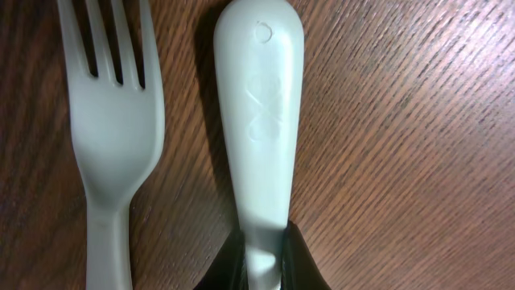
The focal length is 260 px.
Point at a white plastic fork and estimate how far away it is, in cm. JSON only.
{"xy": [117, 111], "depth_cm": 7.0}
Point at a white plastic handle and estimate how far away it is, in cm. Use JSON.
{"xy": [258, 31], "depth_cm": 5.8}
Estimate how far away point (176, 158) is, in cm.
8.2
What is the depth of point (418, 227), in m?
0.09
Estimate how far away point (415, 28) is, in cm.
6.6
